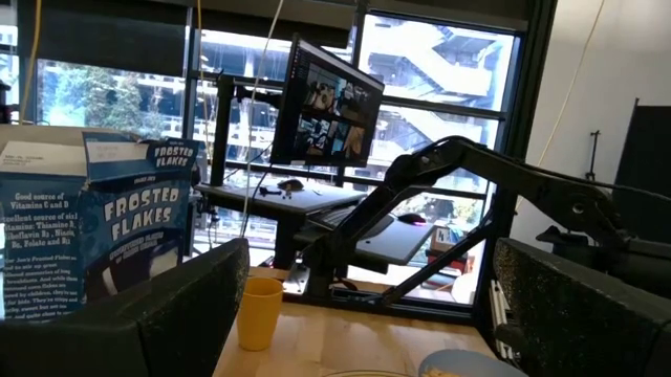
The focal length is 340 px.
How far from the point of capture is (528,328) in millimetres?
91

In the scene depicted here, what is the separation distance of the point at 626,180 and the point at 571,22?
162.9 centimetres

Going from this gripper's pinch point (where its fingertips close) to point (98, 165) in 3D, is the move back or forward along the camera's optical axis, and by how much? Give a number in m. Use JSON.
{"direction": "forward", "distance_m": 0.201}

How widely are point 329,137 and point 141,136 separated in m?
0.836

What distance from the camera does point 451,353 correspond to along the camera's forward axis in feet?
1.671

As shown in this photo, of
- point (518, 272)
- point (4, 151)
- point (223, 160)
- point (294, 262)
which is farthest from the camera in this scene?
point (223, 160)

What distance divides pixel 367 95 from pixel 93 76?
2883 mm

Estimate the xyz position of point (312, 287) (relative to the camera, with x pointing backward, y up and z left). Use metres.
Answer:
(-0.760, -0.214, 0.058)

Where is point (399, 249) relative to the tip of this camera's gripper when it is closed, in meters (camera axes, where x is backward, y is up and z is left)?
(-0.922, -0.156, -0.176)

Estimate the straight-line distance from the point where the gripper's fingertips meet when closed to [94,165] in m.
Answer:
0.307

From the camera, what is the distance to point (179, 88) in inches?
119.87

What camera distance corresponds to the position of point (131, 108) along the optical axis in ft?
9.942

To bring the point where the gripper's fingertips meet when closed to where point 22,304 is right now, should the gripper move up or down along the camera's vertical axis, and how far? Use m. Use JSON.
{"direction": "down", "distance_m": 0.079}

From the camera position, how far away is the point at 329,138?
118.0 cm

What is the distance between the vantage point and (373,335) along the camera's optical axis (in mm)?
665

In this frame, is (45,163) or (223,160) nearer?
(45,163)

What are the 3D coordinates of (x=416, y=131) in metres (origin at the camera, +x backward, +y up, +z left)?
(-3.357, 0.601, -0.772)

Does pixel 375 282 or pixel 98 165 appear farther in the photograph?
pixel 375 282

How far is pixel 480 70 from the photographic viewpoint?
3265mm

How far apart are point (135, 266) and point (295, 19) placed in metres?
3.055

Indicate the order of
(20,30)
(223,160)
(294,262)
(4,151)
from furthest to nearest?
1. (20,30)
2. (223,160)
3. (294,262)
4. (4,151)

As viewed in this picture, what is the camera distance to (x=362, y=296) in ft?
2.557

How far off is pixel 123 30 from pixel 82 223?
11.194ft

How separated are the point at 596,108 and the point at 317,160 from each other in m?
3.400

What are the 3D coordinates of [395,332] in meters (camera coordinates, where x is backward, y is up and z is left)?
(-0.690, -0.287, -0.116)

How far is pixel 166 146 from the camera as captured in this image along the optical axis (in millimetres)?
414
